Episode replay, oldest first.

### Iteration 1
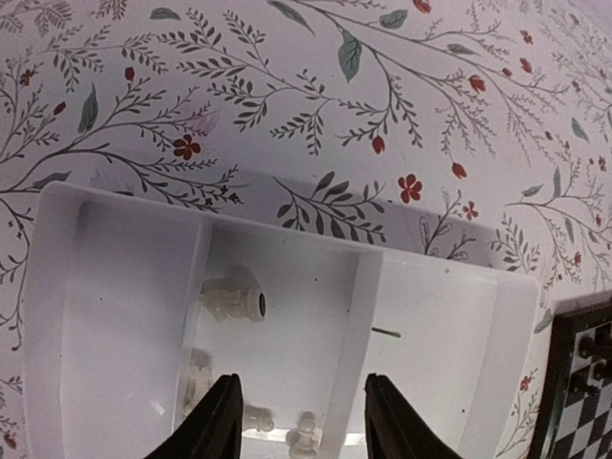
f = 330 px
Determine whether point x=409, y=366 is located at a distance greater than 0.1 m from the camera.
Yes.
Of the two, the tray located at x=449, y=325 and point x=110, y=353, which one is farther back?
The tray located at x=449, y=325.
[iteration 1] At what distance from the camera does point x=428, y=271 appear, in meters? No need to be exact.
0.18 m.

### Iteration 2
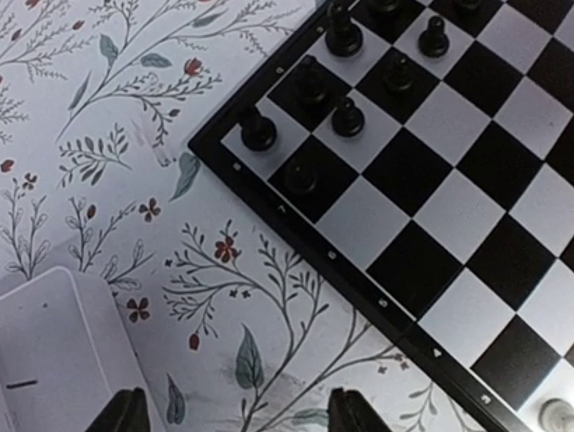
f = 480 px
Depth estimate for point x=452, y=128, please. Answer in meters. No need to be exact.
0.22 m.
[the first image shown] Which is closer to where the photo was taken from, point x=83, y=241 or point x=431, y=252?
Point x=83, y=241.
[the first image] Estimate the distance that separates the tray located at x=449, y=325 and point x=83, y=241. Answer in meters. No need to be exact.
0.22 m.
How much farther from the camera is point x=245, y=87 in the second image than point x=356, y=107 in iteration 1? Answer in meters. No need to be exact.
0.06 m.
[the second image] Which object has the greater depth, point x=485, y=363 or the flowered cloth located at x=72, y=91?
The flowered cloth located at x=72, y=91.
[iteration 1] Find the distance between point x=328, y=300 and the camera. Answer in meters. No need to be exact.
0.17 m.
